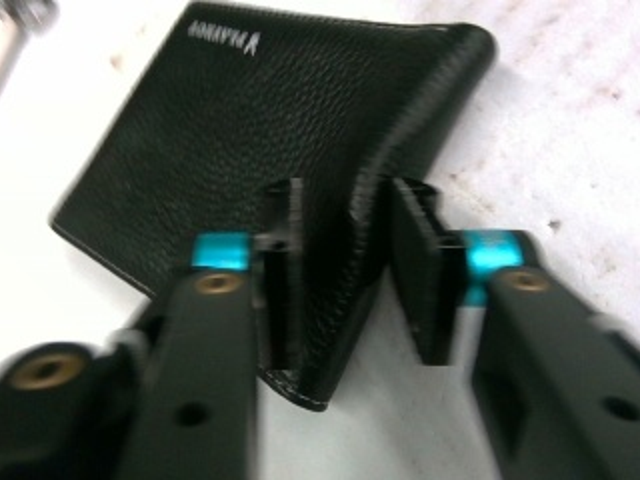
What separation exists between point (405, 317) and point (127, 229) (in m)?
0.088

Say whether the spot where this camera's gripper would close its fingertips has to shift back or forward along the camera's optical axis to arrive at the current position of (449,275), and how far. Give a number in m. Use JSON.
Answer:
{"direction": "back", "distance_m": 0.036}

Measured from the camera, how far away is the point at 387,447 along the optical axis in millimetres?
100

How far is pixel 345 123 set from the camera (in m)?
0.106

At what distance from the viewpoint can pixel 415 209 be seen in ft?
0.280

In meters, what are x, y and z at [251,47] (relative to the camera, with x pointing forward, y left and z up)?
(0.130, 0.021, 0.058)

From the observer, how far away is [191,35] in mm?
146

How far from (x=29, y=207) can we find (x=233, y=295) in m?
0.150

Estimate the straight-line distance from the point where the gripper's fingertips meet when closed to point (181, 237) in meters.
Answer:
0.047

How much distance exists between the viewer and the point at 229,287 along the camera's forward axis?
74 mm

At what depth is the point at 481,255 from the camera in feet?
0.254

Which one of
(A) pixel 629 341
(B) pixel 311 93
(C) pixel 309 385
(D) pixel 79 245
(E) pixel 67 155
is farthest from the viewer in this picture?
(E) pixel 67 155

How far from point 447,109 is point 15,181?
0.601 feet

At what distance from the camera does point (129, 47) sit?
18.2cm

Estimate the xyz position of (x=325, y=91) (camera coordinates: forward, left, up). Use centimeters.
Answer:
(11.2, -0.1, 3.8)

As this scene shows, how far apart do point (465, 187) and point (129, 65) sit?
147 mm

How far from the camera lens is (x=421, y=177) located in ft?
0.336

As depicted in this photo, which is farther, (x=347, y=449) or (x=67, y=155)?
(x=67, y=155)

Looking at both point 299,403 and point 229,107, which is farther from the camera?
point 229,107

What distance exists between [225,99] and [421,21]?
63 mm

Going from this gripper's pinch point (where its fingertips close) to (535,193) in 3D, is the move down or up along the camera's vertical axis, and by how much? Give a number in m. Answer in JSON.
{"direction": "up", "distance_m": 0.018}

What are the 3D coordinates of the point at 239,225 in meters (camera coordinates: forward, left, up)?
(0.113, 0.021, 0.004)

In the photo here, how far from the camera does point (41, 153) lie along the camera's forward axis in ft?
0.604

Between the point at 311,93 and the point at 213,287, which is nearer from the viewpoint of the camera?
the point at 213,287

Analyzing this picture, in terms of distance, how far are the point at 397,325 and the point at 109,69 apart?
163 millimetres

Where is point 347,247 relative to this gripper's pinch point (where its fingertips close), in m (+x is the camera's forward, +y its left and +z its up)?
(-0.016, 0.001, 0.005)

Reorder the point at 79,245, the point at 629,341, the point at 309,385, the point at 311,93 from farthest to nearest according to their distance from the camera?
the point at 79,245, the point at 311,93, the point at 309,385, the point at 629,341
